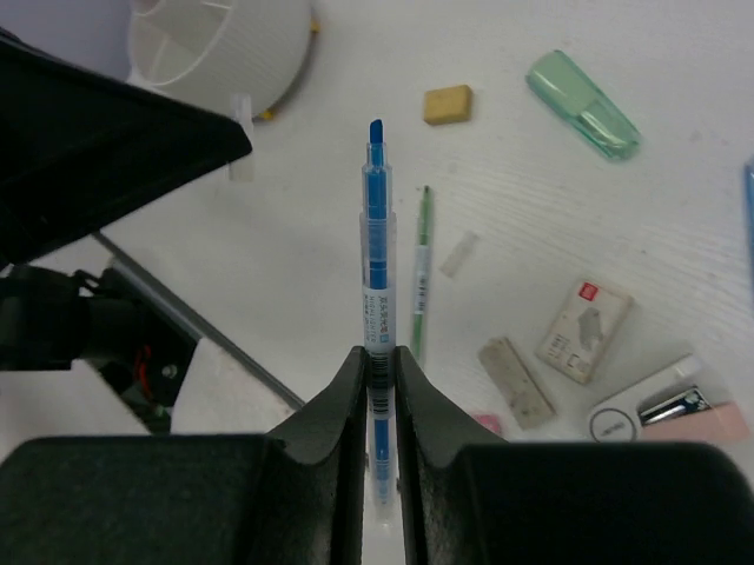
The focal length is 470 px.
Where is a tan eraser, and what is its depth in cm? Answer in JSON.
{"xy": [445, 105], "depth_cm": 32.4}
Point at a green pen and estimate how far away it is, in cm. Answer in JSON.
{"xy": [425, 208], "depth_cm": 33.2}
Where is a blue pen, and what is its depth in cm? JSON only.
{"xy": [378, 218], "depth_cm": 12.1}
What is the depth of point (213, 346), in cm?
42.6
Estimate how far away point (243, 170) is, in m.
0.45
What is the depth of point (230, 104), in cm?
39.5
